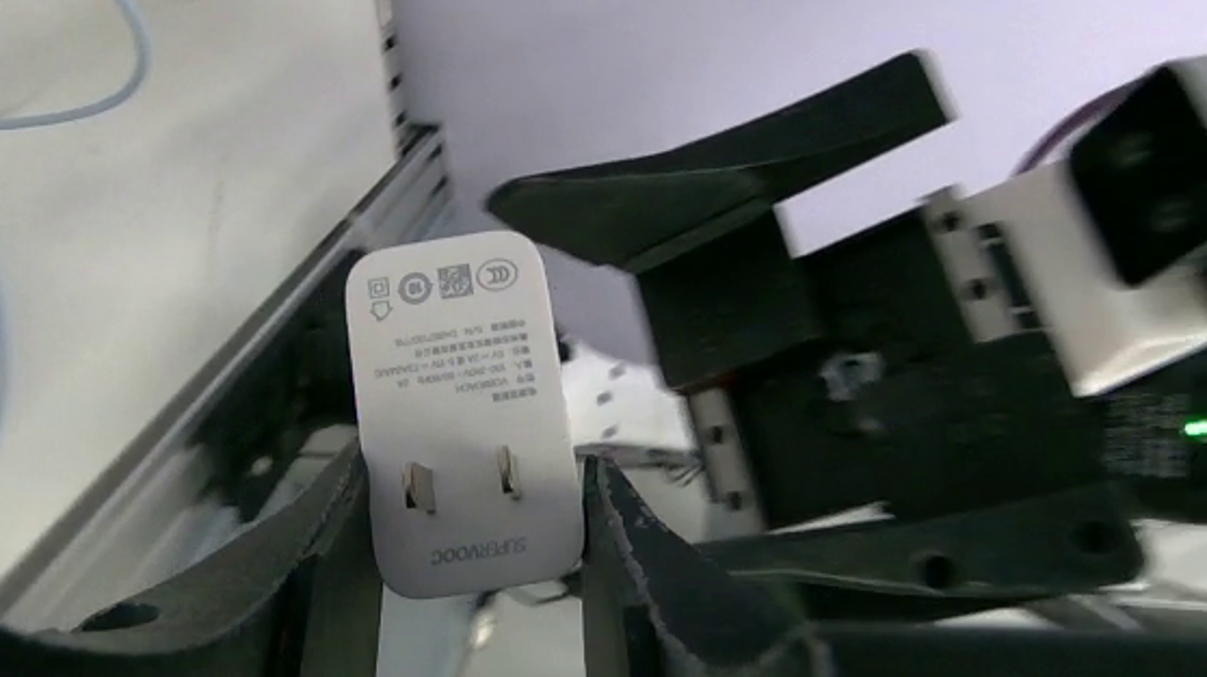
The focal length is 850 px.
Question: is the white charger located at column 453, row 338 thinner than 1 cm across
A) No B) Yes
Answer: A)

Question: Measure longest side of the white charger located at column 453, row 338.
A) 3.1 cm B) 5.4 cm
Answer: B)

